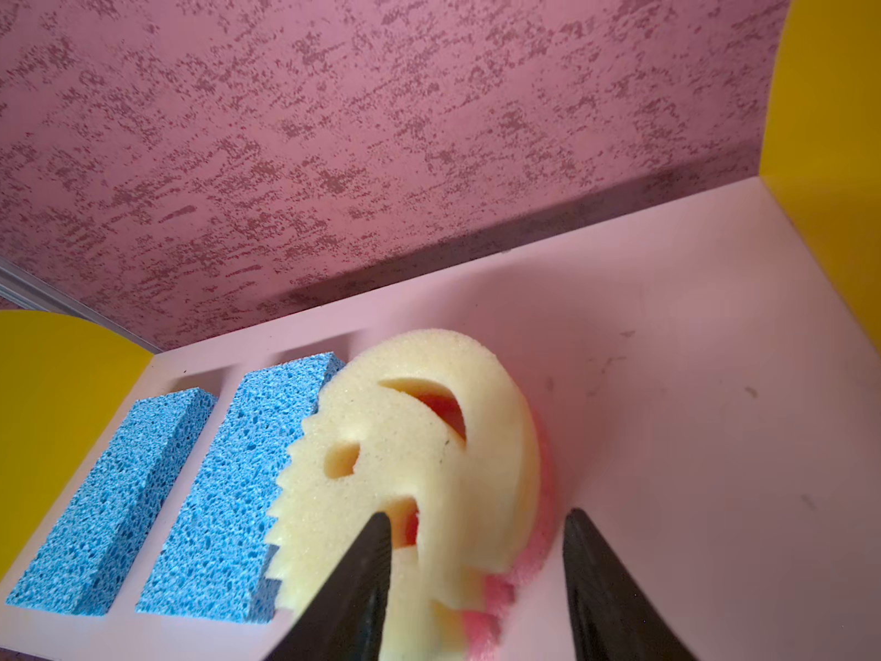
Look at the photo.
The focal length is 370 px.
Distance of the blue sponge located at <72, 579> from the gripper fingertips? 9.8 inches
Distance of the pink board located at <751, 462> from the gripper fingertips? 3.7 inches
